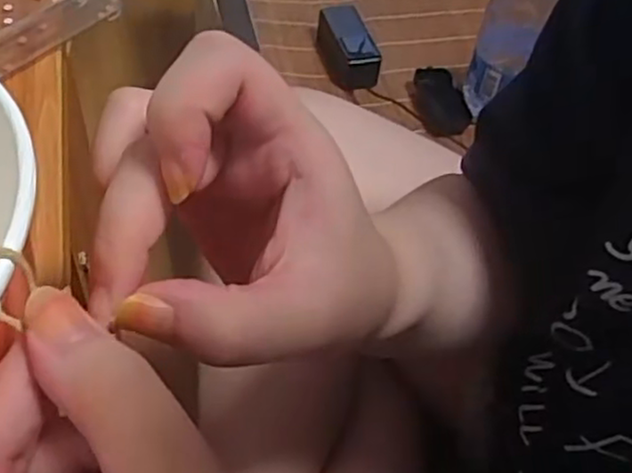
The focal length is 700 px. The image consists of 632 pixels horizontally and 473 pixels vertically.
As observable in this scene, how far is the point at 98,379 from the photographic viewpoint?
0.153 m

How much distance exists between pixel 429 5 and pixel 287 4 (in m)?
0.217

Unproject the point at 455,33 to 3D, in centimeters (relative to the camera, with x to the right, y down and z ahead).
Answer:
(20.5, -30.0, 102.1)

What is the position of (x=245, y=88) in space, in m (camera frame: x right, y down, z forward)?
(-0.019, -0.040, 0.184)

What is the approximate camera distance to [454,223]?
1.168 feet

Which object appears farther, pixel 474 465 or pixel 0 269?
pixel 474 465

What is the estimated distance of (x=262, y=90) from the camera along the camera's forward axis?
187mm

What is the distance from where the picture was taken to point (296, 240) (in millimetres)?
207

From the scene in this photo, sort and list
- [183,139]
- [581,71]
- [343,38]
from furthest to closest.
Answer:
[343,38] → [581,71] → [183,139]

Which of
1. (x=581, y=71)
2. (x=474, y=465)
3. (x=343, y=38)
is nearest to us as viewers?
(x=581, y=71)

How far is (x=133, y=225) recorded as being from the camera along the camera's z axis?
18.5 centimetres

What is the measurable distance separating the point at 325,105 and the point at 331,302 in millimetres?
420

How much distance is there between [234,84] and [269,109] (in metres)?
0.014

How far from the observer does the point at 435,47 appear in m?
1.001

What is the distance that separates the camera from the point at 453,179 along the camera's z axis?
434 millimetres

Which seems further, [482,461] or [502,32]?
[502,32]

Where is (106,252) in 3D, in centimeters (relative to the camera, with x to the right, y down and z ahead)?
(-5.5, 0.4, 18.2)

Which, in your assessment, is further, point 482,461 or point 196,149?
point 482,461

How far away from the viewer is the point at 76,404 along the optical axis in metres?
0.151

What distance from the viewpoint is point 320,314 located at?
0.677ft

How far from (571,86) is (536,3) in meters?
0.548

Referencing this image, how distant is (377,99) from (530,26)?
0.679ft

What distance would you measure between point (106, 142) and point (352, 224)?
80 millimetres
